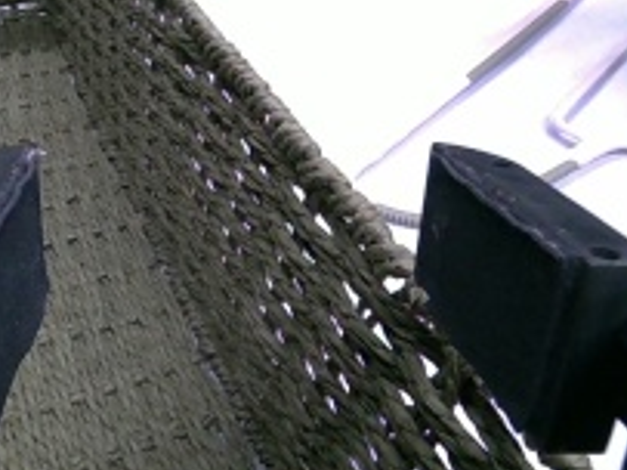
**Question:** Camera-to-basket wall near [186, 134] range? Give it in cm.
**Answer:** 22.9 cm

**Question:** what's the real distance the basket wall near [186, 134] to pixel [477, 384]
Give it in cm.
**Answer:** 14.2 cm

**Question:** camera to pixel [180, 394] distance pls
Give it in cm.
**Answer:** 24.1 cm

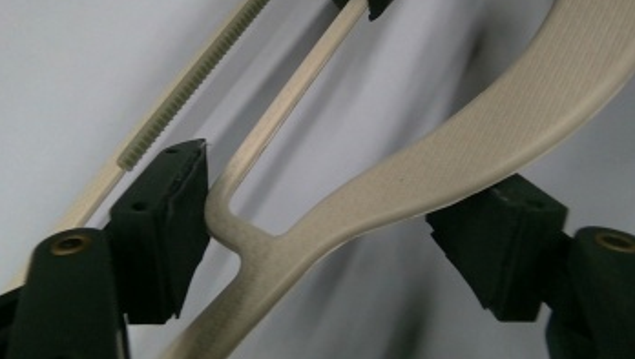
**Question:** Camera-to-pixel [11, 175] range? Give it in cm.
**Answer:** 17.2 cm

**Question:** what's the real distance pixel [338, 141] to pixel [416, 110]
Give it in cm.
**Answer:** 3.2 cm

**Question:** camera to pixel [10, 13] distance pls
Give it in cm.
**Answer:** 23.2 cm

